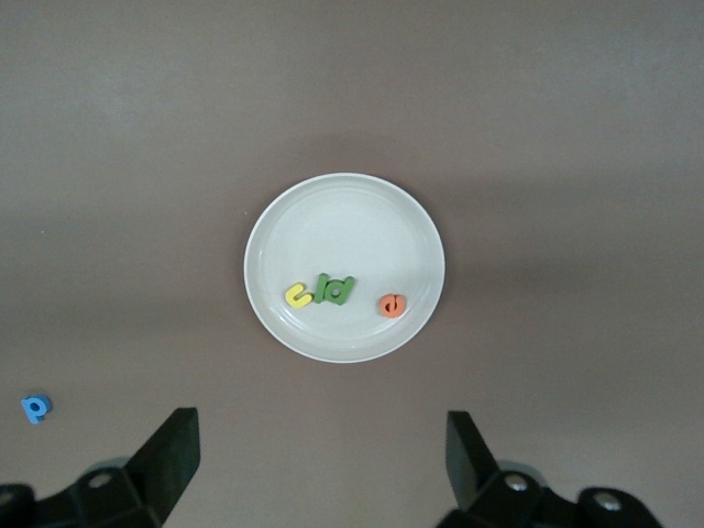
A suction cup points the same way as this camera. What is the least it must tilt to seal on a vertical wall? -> about 73°
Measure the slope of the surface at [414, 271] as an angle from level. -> about 24°
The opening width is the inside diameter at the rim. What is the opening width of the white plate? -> about 19 centimeters
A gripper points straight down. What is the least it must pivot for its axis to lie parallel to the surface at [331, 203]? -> about 76°
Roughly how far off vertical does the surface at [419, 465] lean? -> about 90°
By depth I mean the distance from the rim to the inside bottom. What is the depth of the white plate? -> about 2 centimeters
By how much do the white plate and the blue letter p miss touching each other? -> about 28 centimeters
